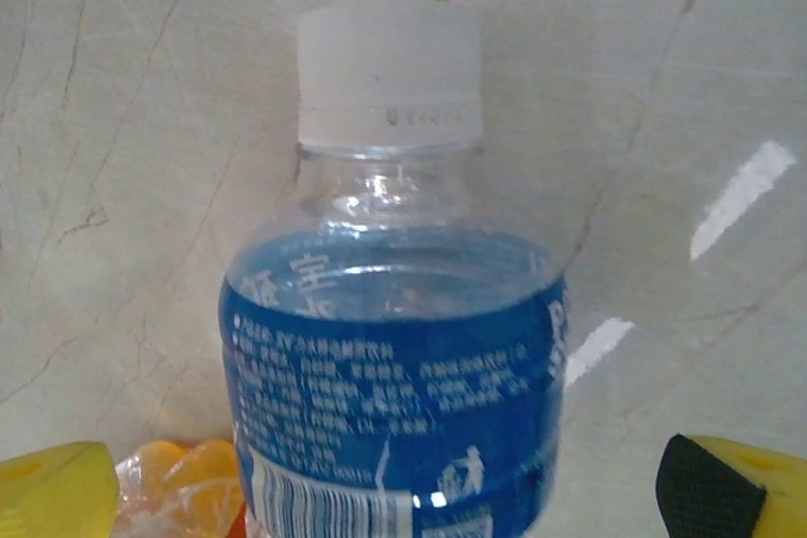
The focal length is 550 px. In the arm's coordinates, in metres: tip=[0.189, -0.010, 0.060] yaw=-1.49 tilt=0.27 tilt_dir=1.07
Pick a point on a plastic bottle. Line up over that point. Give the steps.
Plastic bottle: pixel (395, 321)
Where the gripper would land: (387, 467)
Offset right in the image ≈ 0.003 m
Offset up in the image ≈ 0.030 m
Image right, in the arm's axes = (cos(yaw), sin(yaw)) = (cos(-1.49), sin(-1.49)) = (0.081, -0.997)
Image up, in the arm's axes = (-sin(yaw), cos(yaw)) = (0.997, 0.081)
Move = offset right × image right + offset up × image up = 0.003 × (0.081, -0.997) + 0.030 × (0.997, 0.081) = (0.030, -0.001) m
New position = tip + move = (0.189, -0.010) + (0.030, -0.001) = (0.219, -0.011) m
Distance to move = √(0.030² + (-0.001)²) = 0.030 m
Lined up before moving (within 0.02 m)? 0.030 ≥ 0.02, so no
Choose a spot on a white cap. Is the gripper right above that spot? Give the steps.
White cap: pixel (389, 71)
Where the gripper would land: (387, 467)
Offset right in the image ≈ -0.009 m
Offset up in the image ≈ 0.065 m
Image right, in the arm's axes = (cos(yaw), sin(yaw)) = (cos(-1.49), sin(-1.49)) = (0.081, -0.997)
Image up, in the arm's axes = (-sin(yaw), cos(yaw)) = (0.997, 0.081)
Move = offset right × image right + offset up × image up = -0.009 × (0.081, -0.997) + 0.065 × (0.997, 0.081) = (0.064, 0.014) m
New position = tip + move = (0.189, -0.010) + (0.064, 0.014) = (0.253, 0.004) m
Distance to move = √(0.064² + 0.014²) = 0.066 m
Lined up (within 0.02 m)? 0.066 ≥ 0.02, so no
